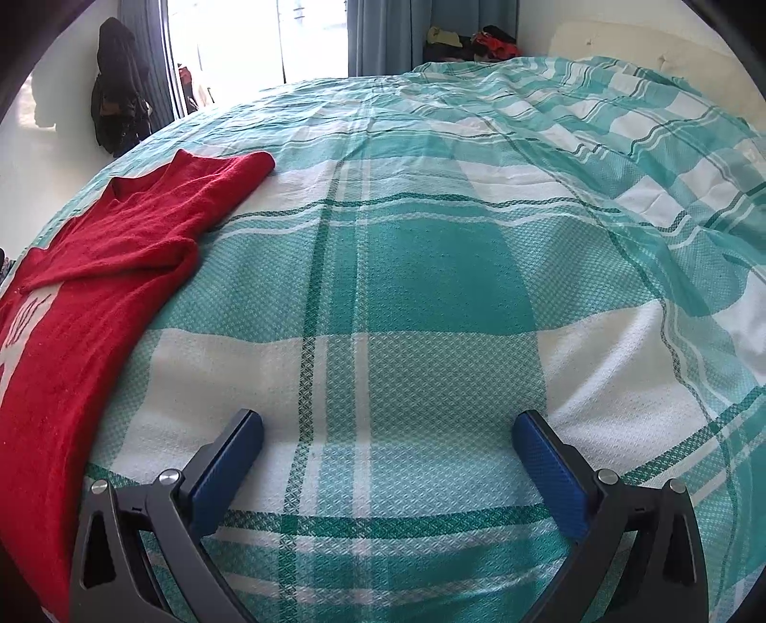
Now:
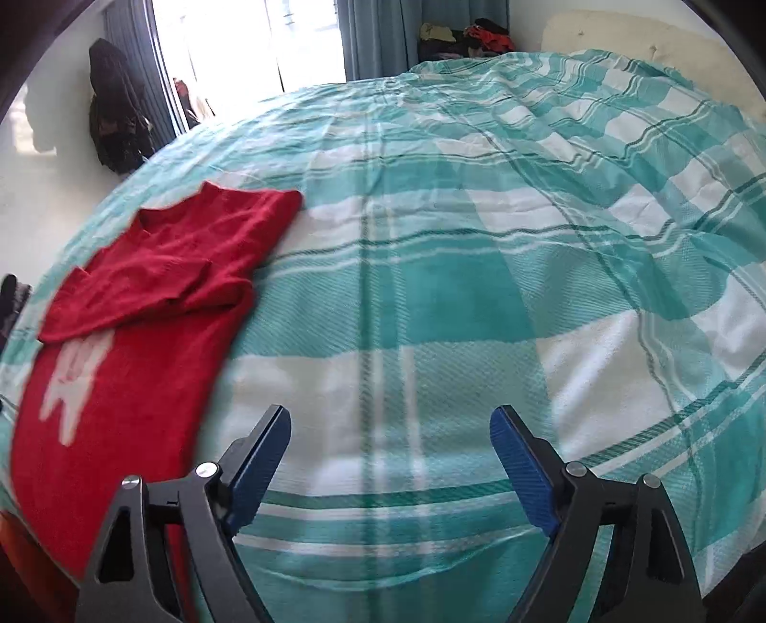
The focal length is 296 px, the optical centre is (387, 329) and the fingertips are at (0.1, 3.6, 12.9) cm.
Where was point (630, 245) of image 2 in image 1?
[645, 230]
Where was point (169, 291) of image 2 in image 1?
[114, 251]
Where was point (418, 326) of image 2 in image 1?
[382, 306]
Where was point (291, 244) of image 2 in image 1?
[250, 205]
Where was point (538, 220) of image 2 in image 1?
[541, 193]
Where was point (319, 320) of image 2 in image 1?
[259, 292]
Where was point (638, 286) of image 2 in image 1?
[659, 272]
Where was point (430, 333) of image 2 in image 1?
[396, 318]
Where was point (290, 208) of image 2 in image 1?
[259, 172]
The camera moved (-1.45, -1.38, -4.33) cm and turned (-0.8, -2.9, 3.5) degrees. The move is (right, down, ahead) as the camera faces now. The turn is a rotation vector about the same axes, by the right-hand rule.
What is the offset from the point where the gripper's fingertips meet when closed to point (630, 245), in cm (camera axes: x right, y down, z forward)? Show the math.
Same point in image 1: (645, 230)
Lens distortion: too large to triangulate
Depth by eye ≈ 18.4 cm
Right of the camera ≈ 21.1 cm
Down from the camera ≈ -7.3 cm
Offset = (right, down, depth) - fingertips = (21.1, -7.3, 18.4) - (0.1, 3.6, 12.9) = (21.0, -10.9, 5.5) cm
Is that point where the fingertips would close? no
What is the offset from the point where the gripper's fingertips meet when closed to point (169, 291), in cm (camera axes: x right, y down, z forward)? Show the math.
Same point in image 1: (114, 251)
Lens distortion: too large to triangulate
Depth by eye ≈ 19.6 cm
Right of the camera ≈ -18.2 cm
Down from the camera ≈ -3.2 cm
Offset = (right, down, depth) - fingertips = (-18.2, -3.2, 19.6) - (0.1, 3.6, 12.9) = (-18.3, -6.8, 6.7) cm
Is that point where the fingertips would close? no
